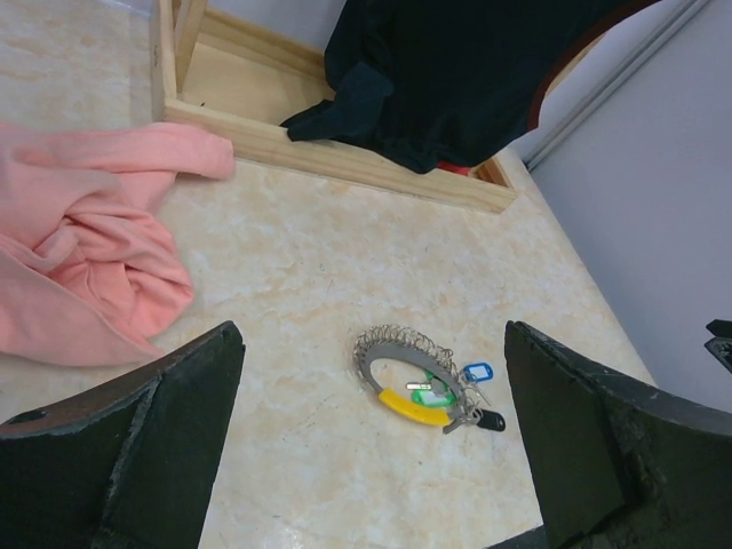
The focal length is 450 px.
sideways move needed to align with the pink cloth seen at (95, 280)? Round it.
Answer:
Left by 0.20 metres.
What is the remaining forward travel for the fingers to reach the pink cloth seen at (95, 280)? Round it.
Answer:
0.12 metres.
